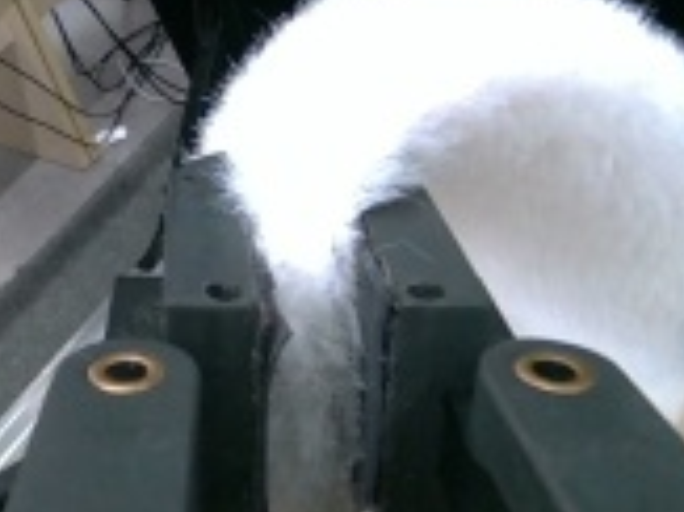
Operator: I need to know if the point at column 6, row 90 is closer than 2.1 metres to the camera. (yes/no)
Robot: yes
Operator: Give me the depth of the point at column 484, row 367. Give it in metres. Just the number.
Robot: 0.075
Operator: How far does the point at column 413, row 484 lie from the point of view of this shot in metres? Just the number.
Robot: 0.086
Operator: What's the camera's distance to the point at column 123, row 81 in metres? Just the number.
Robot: 1.940
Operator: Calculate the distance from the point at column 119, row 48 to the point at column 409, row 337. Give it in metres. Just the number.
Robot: 2.063
